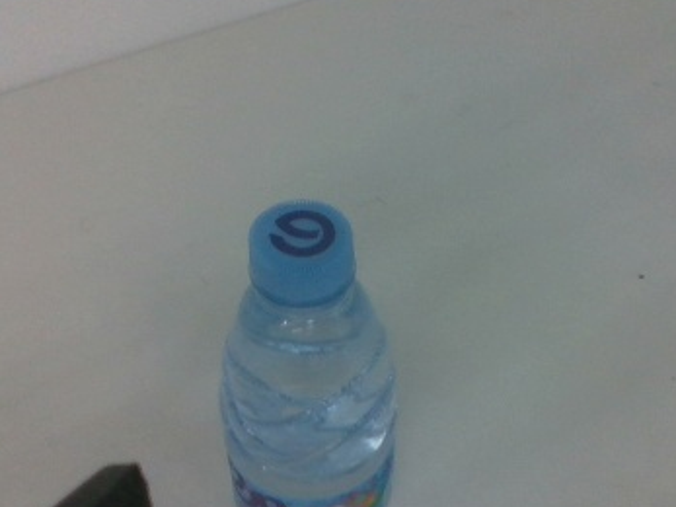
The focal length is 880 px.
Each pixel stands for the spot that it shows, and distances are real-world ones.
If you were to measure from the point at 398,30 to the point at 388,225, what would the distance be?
21.8 centimetres

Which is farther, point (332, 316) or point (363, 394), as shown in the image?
point (363, 394)

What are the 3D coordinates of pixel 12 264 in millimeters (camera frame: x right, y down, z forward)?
(-179, 6, 504)

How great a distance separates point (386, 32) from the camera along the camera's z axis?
0.670 meters

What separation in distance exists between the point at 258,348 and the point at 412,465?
14.9 centimetres

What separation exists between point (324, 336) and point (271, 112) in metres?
0.356

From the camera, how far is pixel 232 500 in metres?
0.388

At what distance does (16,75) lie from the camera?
1.919 ft

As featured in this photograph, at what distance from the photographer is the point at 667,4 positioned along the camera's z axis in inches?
27.00

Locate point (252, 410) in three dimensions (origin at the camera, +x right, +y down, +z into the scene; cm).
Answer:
(-2.8, 5.1, 28.9)

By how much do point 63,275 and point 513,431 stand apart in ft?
0.848

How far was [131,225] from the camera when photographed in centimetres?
52.3

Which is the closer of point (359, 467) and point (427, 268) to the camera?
point (359, 467)

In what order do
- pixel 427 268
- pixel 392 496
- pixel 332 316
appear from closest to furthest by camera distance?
pixel 332 316
pixel 392 496
pixel 427 268

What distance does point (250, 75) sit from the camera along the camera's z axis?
634mm

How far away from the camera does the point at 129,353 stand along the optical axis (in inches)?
17.85

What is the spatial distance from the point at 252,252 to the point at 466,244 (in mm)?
258

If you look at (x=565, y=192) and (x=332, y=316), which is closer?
(x=332, y=316)

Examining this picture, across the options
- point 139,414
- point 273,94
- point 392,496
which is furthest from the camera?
point 273,94

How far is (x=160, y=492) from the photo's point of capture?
15.46 inches

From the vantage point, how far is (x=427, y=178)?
545 millimetres

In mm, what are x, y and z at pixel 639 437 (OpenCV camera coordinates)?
(140, 86, 399)

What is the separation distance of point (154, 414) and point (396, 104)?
0.282 m
